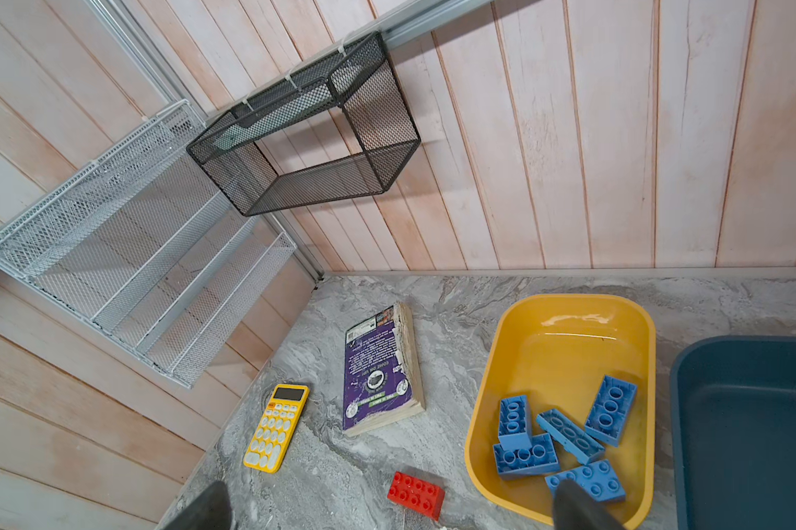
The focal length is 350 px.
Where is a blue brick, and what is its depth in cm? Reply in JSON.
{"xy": [615, 398], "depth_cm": 37.4}
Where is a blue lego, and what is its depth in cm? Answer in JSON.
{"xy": [527, 461], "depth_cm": 38.0}
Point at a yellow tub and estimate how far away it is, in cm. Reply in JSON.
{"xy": [566, 339], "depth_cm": 46.4}
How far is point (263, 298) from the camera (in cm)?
83.2
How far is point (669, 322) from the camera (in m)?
0.422
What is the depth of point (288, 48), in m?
0.513
